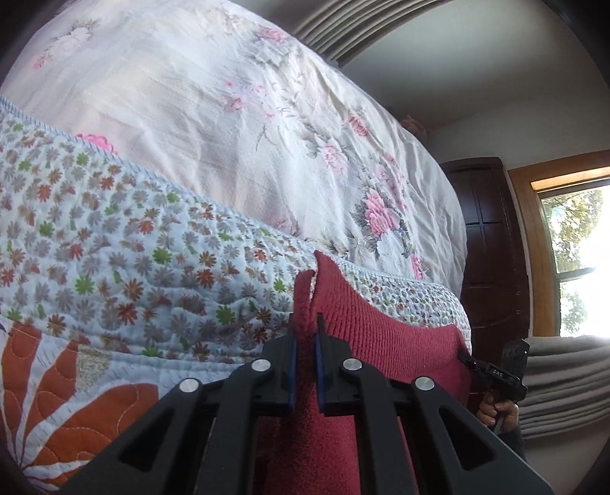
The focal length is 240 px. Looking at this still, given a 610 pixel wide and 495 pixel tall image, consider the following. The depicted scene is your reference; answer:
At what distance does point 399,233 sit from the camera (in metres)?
0.64

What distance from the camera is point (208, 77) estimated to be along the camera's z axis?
34.2cm

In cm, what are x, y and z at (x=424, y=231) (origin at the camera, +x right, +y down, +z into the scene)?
(41.8, -9.5, 74.7)

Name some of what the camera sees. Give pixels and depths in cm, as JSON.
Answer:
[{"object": "patterned quilt", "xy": [114, 274], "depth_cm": 11.2}]

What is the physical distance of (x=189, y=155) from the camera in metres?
0.33

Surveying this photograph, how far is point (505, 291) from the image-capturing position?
33.49 inches

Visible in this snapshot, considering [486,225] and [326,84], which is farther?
[486,225]

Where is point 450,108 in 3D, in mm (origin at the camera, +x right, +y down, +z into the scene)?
(1097, -1129, 1239)

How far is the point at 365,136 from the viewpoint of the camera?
65.4 centimetres

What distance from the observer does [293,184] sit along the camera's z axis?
0.44 meters

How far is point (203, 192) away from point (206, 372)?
0.948 feet

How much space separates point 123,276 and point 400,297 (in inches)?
16.30

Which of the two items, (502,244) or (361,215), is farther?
(502,244)

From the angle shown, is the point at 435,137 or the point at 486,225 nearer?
the point at 486,225

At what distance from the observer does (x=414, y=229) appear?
0.71m

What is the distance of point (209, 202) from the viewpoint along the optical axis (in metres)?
0.21

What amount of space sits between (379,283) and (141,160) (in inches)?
17.66

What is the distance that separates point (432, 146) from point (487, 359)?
1514 mm
